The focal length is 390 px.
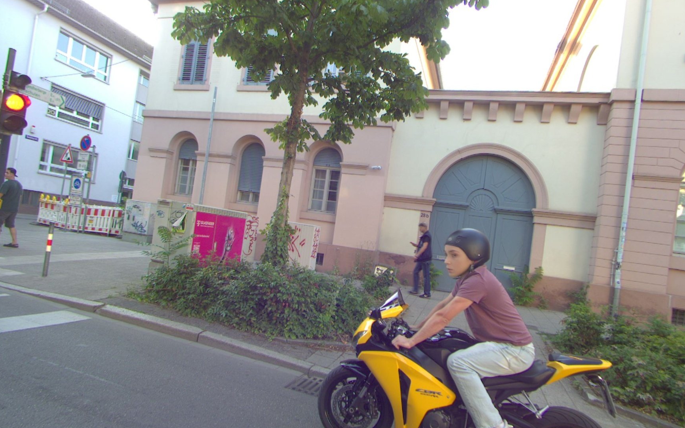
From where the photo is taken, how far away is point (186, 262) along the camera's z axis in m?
5.95

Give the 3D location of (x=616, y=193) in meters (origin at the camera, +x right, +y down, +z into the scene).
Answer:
(6.66, -0.49, 9.56)

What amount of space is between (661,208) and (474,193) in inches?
167

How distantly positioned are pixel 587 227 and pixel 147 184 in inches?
551

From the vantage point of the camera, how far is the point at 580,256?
10.0 meters

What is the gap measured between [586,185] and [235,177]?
34.2 ft

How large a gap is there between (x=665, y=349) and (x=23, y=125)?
11122 mm

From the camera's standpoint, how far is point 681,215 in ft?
31.4

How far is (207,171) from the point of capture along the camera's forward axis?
13.3 m

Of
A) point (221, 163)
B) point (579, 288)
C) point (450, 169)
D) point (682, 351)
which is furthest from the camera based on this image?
point (221, 163)

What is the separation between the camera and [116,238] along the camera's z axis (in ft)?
46.9

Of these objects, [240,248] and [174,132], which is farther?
[174,132]

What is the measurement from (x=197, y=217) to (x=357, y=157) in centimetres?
585

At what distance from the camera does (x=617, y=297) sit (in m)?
9.17

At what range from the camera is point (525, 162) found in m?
10.7

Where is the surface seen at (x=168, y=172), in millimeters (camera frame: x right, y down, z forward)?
(-6237, -1426, 14066)

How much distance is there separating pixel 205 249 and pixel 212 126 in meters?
7.31

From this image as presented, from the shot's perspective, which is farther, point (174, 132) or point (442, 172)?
point (174, 132)

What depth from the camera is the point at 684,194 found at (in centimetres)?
957

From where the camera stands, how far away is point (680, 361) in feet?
16.3

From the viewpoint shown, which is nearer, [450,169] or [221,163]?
[450,169]

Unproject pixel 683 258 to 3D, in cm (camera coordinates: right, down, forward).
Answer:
(803, 101, 920)

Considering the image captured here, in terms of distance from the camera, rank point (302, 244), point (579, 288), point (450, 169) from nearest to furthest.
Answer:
point (302, 244) < point (579, 288) < point (450, 169)
